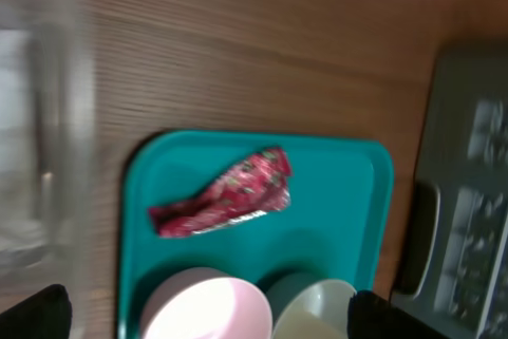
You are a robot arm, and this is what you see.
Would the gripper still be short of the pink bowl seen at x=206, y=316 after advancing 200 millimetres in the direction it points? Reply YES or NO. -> NO
